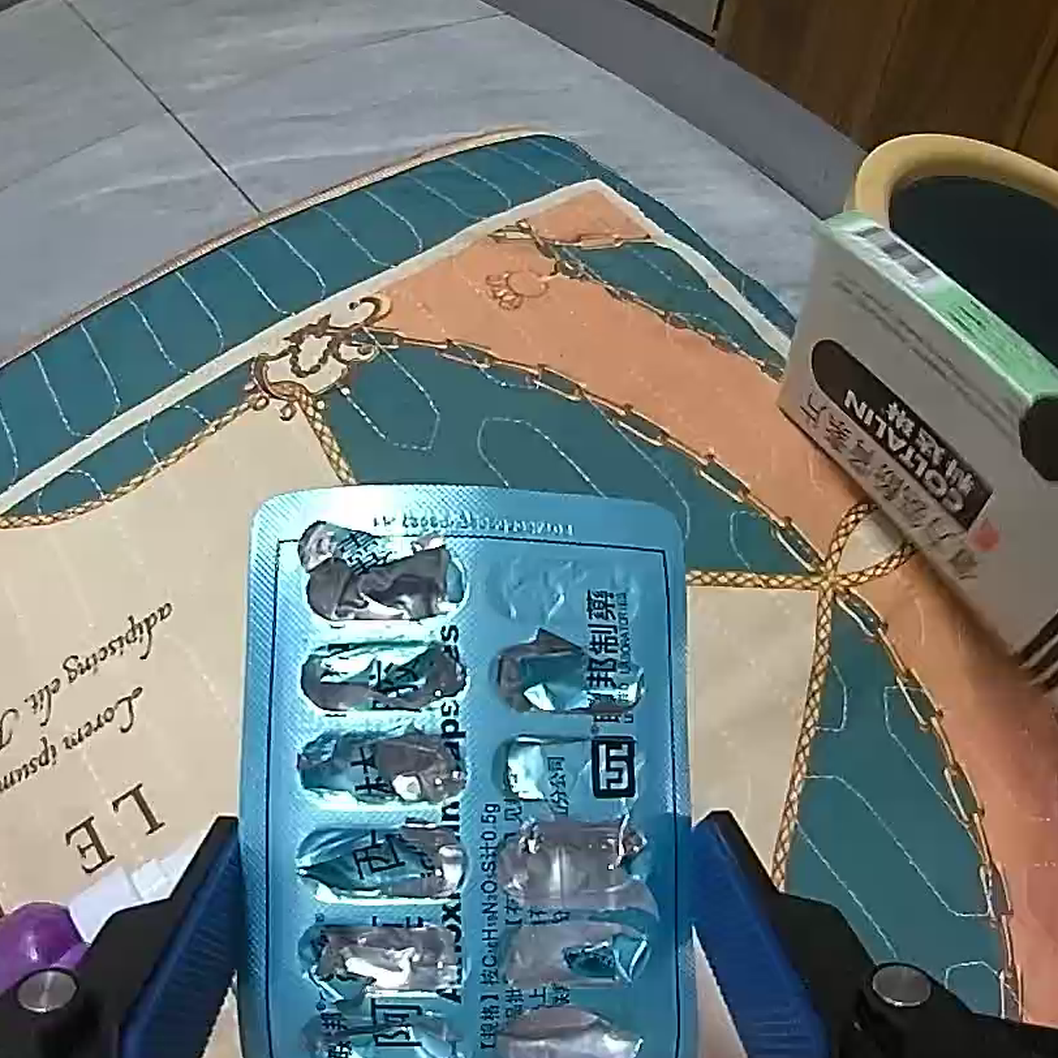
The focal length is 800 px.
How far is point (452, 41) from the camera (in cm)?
74.6
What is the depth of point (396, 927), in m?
0.104
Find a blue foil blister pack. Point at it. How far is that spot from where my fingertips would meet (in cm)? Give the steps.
Where the fingertips would meet: at (464, 844), depth: about 13.1 cm
Blue foil blister pack: at (465, 670), depth: about 11.3 cm
Forward = object depth - fingertip depth = 11.3 - 13.1 = -1.8 cm
Right of the fingertips: about 0.0 cm
Down from the fingertips: about -3.0 cm
Straight-line distance = sqrt(forward^2 + right^2 + down^2) = sqrt((-1.8)^2 + 0.0^2 + (-3.0)^2) = 3.5 cm
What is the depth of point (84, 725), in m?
0.188
